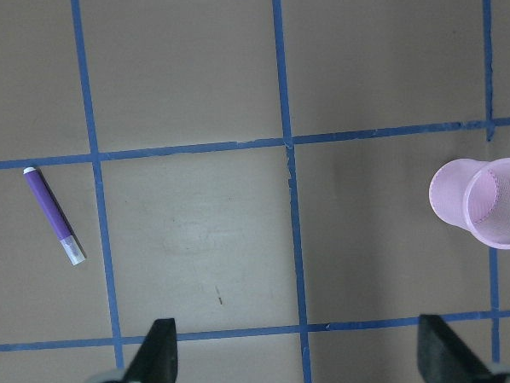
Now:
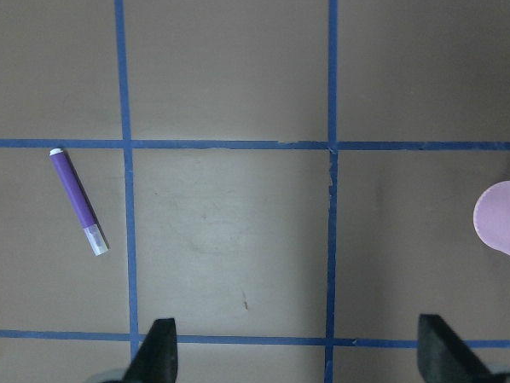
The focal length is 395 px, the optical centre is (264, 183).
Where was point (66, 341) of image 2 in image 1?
[54, 350]
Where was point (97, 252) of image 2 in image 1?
[75, 262]
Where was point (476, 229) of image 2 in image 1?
[432, 207]
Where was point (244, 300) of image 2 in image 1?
[219, 296]
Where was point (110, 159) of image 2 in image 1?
[80, 172]
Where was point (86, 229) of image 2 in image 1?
[63, 241]
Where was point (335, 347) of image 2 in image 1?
[309, 333]
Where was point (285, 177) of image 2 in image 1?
[246, 175]
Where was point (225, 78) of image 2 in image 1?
[181, 87]
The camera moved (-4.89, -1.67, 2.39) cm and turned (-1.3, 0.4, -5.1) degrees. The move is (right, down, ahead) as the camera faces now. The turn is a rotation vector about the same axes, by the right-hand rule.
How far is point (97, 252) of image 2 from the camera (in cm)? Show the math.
Same point in image 1: (75, 262)
Lens distortion: small
Without the rotation = (75, 262) rotated by (1.3, -0.4, 5.1) degrees = (66, 236)
Parallax in x = 66 − 97 = -31 px
Pixels from centre = 66 − 264 = -198 px
Depth = (focal length × move right − pixels from centre × move ahead) ÷ parallax = (395 × (-4.89) − (-198) × 2.39) ÷ (-31) = (-1931.55 − (-473.22)) ÷ (-31) = -1458.33 ÷ (-31) = 47.0 cm
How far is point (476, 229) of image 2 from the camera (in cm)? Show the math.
Same point in image 1: (432, 207)
Lens distortion: small
Without the rotation = (432, 207) rotated by (1.3, -0.4, 5.1) degrees = (426, 213)
Parallax in x = 426 − 476 = -50 px
Pixels from centre = 426 − 264 = 162 px
Depth = (focal length × move right − pixels from centre × move ahead) ÷ parallax = (395 × (-4.89) − 162 × 2.39) ÷ (-50) = (-1931.55 − 387.18) ÷ (-50) = -2318.73 ÷ (-50) = 46.4 cm
